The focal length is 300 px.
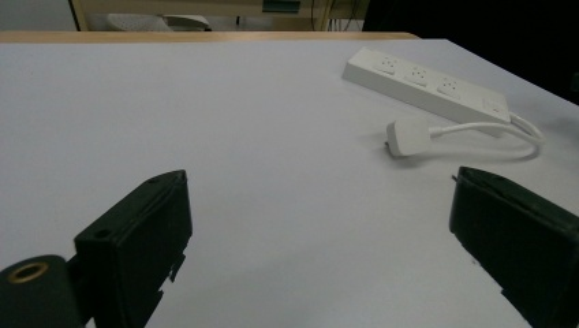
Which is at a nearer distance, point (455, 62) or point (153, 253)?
point (153, 253)

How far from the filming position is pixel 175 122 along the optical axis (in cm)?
27.8

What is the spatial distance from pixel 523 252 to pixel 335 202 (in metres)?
0.17

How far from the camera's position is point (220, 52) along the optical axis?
410 mm

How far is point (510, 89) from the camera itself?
498 millimetres

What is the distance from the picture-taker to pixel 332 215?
0.742 ft

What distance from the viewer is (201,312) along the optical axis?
6.25 inches

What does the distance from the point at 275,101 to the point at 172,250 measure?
27.5 cm

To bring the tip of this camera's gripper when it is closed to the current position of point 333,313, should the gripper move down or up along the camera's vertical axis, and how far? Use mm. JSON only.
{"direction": "down", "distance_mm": 78}

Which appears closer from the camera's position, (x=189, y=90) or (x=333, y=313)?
(x=333, y=313)

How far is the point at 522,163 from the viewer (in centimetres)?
32.7

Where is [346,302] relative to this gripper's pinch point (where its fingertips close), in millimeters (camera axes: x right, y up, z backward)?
(24, -75, -63)

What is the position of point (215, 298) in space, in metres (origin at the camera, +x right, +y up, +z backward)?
(-0.042, -0.075, -0.165)

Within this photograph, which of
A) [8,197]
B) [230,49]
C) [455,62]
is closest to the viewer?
[8,197]

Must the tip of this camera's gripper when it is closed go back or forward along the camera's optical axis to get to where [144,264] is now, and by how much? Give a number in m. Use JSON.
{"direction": "back", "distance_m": 0.047}

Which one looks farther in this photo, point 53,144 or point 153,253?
point 53,144

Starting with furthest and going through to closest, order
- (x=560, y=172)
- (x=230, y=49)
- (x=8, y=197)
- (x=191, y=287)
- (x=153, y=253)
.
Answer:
(x=230, y=49)
(x=560, y=172)
(x=8, y=197)
(x=191, y=287)
(x=153, y=253)

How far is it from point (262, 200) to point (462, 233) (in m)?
0.15

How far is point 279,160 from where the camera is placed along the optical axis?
0.26 meters

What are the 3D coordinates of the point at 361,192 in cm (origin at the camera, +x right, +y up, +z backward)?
(6.0, -2.3, -25.0)

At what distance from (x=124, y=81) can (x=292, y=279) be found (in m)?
0.28

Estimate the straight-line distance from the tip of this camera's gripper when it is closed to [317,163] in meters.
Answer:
0.15

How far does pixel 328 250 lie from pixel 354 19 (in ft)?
5.46

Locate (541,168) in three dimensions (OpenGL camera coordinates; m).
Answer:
(0.279, -0.005, -0.325)

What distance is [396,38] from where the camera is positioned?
67.4 centimetres

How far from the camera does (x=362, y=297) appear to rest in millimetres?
180

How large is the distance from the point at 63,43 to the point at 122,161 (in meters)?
0.28
